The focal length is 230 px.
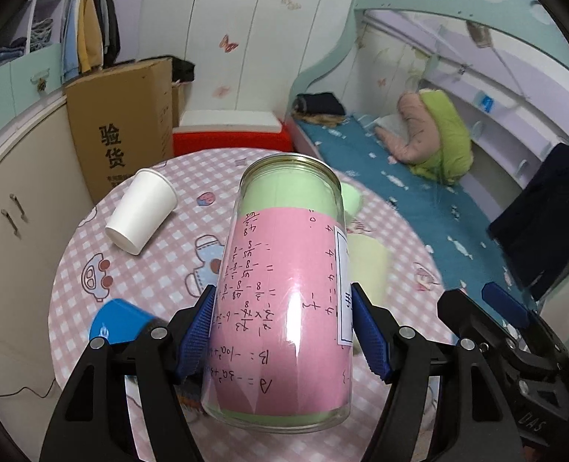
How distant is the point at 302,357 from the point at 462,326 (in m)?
0.078

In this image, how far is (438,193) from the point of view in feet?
3.730

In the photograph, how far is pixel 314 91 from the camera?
1.442 metres

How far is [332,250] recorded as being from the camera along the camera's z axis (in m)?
0.099

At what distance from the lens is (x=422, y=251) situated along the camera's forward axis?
334mm

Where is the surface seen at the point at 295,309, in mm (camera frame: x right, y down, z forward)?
(4, 28, 79)

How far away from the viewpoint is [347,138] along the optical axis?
1324 mm

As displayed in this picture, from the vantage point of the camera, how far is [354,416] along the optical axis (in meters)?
0.158

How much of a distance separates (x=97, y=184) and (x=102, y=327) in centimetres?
110.1

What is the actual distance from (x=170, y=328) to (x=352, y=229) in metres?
0.303

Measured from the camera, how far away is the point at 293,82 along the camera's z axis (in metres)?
1.370

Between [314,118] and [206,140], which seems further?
[314,118]

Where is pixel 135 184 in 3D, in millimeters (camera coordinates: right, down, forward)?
(-177, -55, 225)

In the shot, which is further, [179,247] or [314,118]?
[314,118]

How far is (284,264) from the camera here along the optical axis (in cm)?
8.8

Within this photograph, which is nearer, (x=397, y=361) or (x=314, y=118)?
(x=397, y=361)

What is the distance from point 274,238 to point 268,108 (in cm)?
166.0

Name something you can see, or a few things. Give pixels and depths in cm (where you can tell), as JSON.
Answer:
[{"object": "clear cylindrical jar", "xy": [286, 287]}, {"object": "white paper cup", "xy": [141, 211], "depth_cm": 21.9}]
